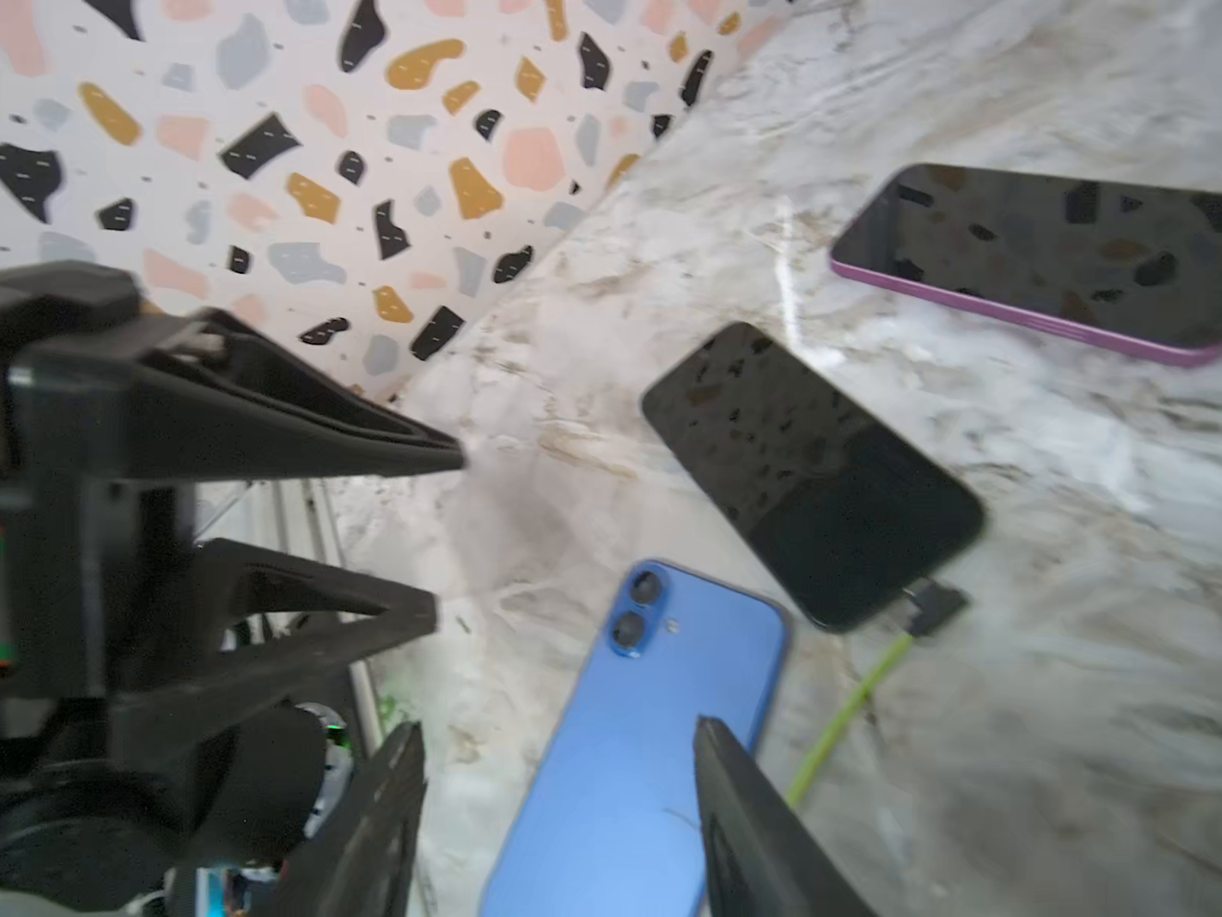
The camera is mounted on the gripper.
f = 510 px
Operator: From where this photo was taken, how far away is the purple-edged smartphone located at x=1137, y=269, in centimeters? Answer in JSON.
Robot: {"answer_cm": 19.2}
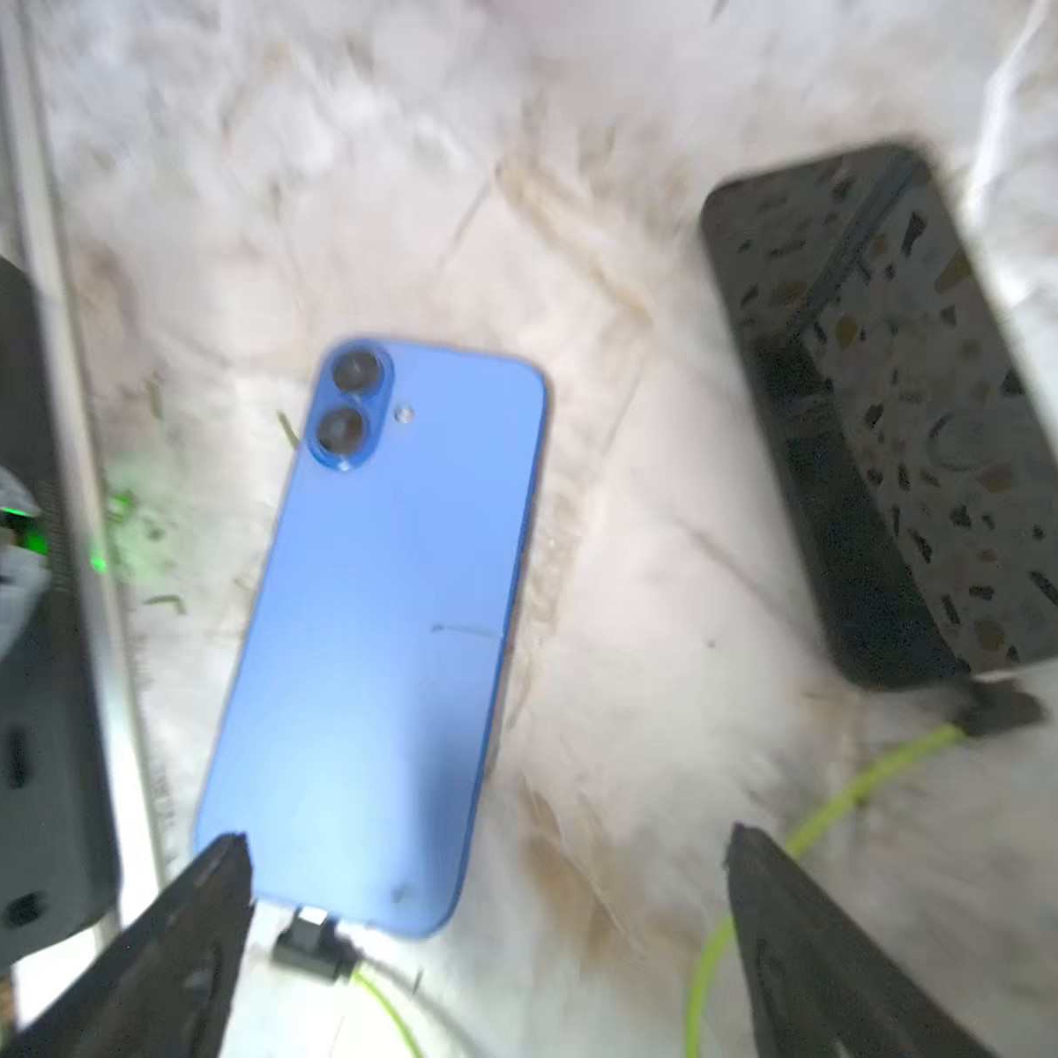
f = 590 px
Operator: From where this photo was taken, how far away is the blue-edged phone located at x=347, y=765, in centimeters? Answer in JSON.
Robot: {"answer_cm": 15.6}
